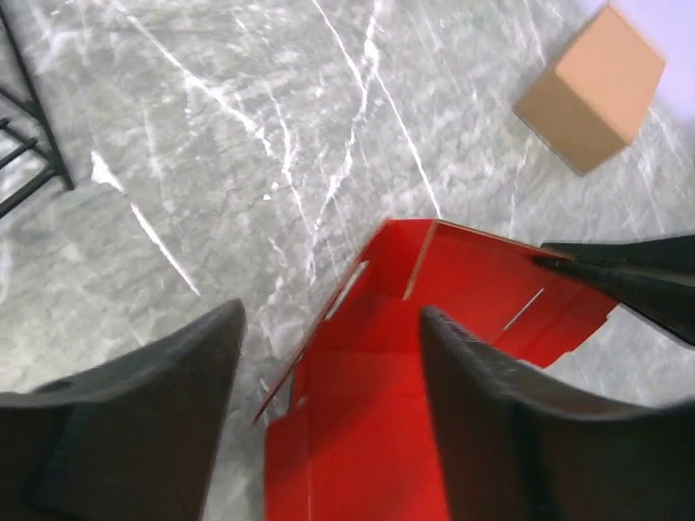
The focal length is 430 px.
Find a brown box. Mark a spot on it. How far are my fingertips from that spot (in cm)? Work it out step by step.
Where the fingertips would meet: at (329, 313), depth: about 14.9 cm
Brown box: at (588, 103), depth: about 35.4 cm
Forward = object depth - fingertip depth = 35.4 - 14.9 = 20.5 cm
Right of the fingertips: about 20.9 cm
Down from the fingertips: about -15.2 cm
Total distance = sqrt(forward^2 + right^2 + down^2) = sqrt(20.5^2 + 20.9^2 + (-15.2)^2) = 33.0 cm
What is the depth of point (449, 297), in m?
0.209
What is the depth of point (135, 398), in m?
0.076
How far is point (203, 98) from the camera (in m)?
0.272
